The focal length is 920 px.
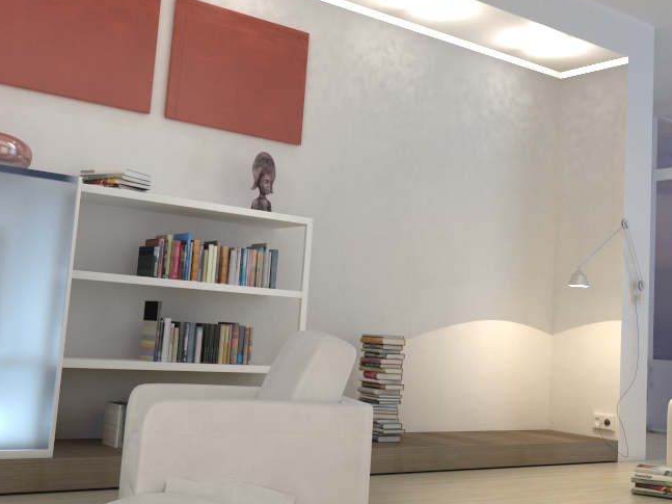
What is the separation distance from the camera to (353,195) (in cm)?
659

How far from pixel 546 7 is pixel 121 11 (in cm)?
318

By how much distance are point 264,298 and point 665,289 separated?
8.77 meters

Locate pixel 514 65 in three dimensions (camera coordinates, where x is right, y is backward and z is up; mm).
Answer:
(1501, -7624, 1562)

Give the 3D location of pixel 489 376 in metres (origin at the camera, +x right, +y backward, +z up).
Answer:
(1.22, -7.33, -0.99)

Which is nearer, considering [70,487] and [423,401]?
[70,487]

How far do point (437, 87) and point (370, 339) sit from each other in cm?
213

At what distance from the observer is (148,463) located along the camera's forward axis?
3.41 meters

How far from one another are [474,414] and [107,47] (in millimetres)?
3880

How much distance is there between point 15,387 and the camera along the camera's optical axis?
452 centimetres

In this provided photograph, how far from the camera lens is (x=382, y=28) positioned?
680 centimetres

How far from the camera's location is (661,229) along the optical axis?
1327 centimetres

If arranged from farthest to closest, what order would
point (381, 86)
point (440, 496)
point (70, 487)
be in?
point (381, 86), point (440, 496), point (70, 487)

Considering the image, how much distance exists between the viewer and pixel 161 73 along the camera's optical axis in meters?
5.75

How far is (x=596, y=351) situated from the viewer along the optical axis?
7.37 metres

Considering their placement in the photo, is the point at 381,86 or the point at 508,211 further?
the point at 508,211

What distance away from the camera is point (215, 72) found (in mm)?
5924

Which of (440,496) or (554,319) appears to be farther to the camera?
(554,319)

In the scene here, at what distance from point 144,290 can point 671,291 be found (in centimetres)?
961

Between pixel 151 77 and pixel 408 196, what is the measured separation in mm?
2188

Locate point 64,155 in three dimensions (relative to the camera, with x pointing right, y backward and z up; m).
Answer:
(-1.57, -5.38, 0.56)

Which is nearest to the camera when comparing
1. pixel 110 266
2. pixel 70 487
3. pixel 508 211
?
pixel 70 487

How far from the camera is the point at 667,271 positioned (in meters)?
13.2
